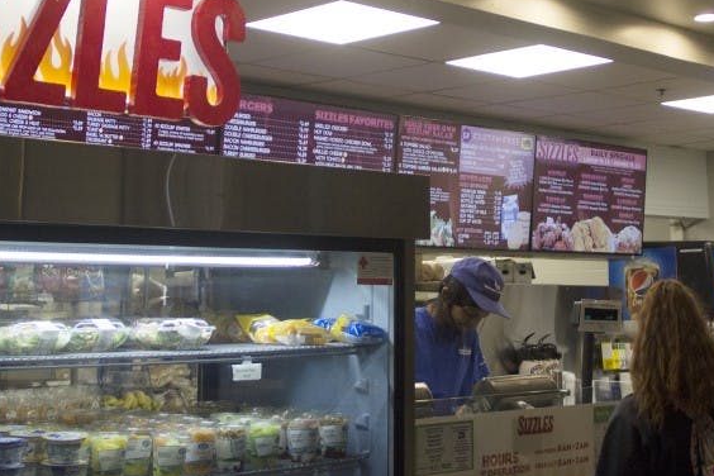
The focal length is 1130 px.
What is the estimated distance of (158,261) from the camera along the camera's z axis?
2744 mm

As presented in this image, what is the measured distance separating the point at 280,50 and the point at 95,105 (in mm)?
2443

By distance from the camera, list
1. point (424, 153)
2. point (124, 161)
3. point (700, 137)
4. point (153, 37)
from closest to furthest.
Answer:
1. point (124, 161)
2. point (153, 37)
3. point (424, 153)
4. point (700, 137)

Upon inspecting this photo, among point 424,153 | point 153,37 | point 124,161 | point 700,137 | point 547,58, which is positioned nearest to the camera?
point 124,161

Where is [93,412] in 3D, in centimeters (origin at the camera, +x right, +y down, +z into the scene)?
(-69, 46, 297)

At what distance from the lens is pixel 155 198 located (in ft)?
8.19

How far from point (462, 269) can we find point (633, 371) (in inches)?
51.8

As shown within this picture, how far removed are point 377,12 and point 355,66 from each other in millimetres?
1048

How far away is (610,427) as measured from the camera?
320 centimetres

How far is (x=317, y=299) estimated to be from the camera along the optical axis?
10.5ft

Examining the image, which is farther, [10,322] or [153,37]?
[153,37]

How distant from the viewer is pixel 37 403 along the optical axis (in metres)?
2.87

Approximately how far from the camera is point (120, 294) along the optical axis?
2905 millimetres

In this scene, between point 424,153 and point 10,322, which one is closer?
point 10,322

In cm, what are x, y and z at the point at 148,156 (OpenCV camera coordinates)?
(-46, -18, 249)

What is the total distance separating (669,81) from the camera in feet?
22.2

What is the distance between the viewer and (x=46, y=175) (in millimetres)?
2327

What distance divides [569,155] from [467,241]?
50.2 inches

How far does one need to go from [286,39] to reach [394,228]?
2.82 metres

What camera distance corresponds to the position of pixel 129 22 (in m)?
4.23

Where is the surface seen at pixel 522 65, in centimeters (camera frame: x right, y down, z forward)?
(92, -96, 629)

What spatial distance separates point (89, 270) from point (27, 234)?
1.49ft
